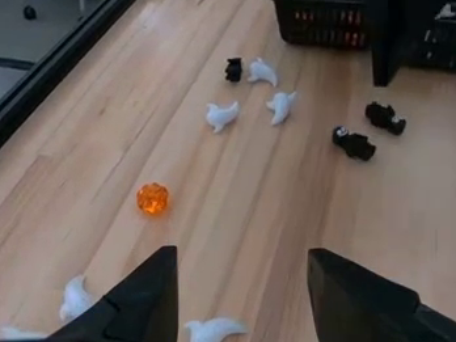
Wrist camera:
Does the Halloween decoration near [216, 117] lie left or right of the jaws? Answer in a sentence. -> I'm going with left.
